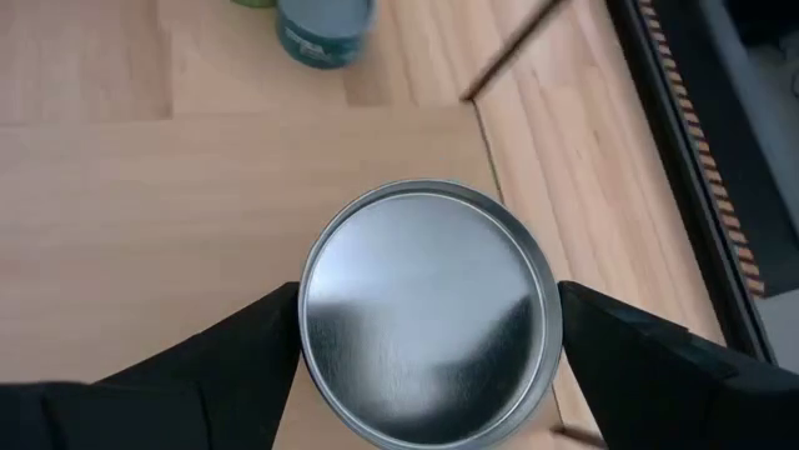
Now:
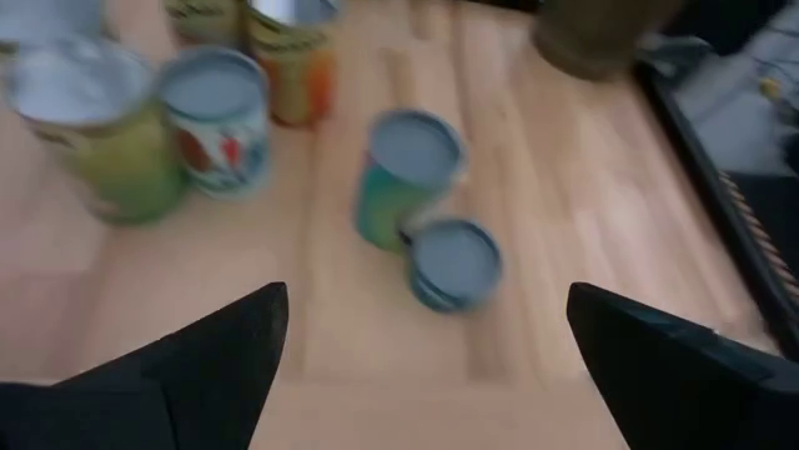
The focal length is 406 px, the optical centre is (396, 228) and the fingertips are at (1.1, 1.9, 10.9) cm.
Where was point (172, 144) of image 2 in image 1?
out of view
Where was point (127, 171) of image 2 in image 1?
out of view
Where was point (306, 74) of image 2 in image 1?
out of view
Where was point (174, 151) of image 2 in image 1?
out of view
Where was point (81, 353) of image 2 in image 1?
out of view
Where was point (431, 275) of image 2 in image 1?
[296, 18]
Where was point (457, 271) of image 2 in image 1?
[329, 14]
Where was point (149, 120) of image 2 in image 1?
out of view
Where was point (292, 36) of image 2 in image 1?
out of view
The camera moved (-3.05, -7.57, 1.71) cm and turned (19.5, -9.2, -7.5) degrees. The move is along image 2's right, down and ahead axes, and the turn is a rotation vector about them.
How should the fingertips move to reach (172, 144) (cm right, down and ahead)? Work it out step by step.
Match in image 1: out of view, so can't triangulate
Depth ≈ 26.0 cm
Right of the camera ≈ -14.5 cm
Down from the camera ≈ -5.4 cm
From the fingertips = (right, down, depth) − fingertips = (-14.5, -5.4, 26.0) − (1.1, 1.9, 10.9) = (-15.6, -7.3, 15.1) cm
If I closed now, would that point be between the fingertips? no
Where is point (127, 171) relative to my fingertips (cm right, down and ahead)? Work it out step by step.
Match in image 1: out of view, so can't triangulate
Depth ≈ 23.6 cm
Right of the camera ≈ -15.8 cm
Down from the camera ≈ -3.3 cm
From the fingertips = (right, down, depth) − fingertips = (-15.8, -3.3, 23.6) − (1.1, 1.9, 10.9) = (-16.9, -5.2, 12.7) cm
If I closed now, would that point be between the fingertips? no
